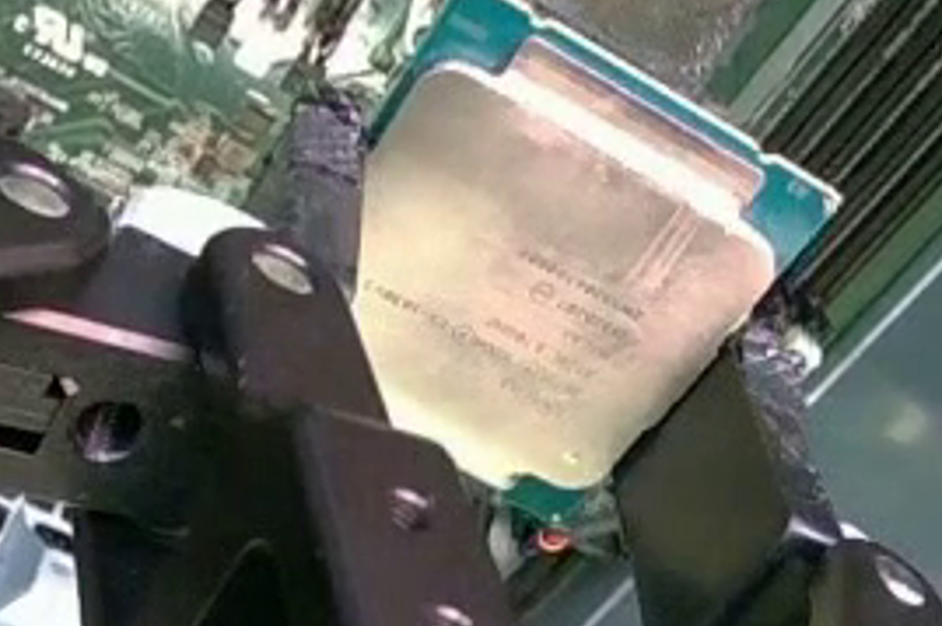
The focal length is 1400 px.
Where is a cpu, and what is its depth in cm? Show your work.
Location: (579, 250)
Edge pixels: (368, 152), (702, 362)
Size in pixels = √((702 − 368)² + (362 − 152)²) = 395 px
Actual size ≈ 4.2 cm
Distance = focal length × actual size ÷ size in pixels = 1400 × 4.2 ÷ 395 = 14.9 cm
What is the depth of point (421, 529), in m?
0.085
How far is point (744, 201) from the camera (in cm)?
14.4
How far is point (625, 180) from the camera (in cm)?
13.7
